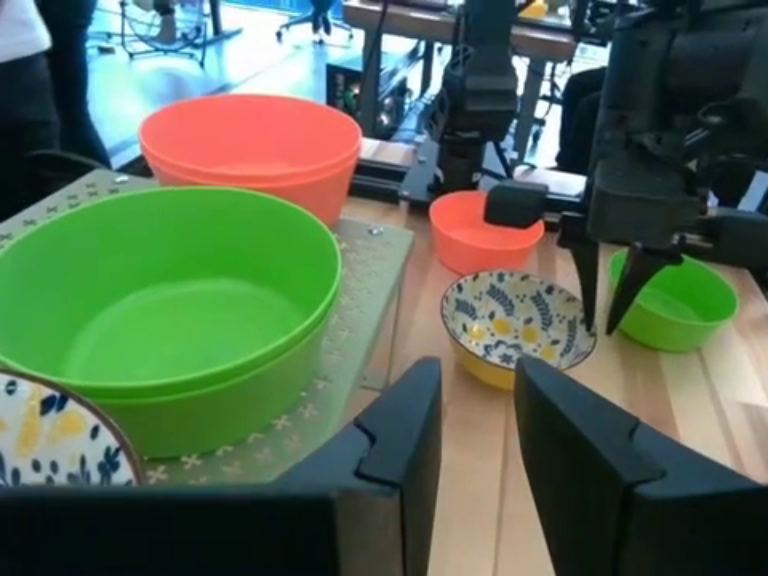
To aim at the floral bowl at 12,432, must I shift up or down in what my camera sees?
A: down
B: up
A
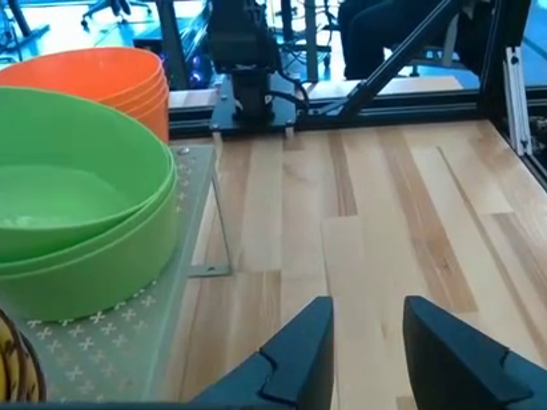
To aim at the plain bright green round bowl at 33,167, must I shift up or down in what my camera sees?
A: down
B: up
B
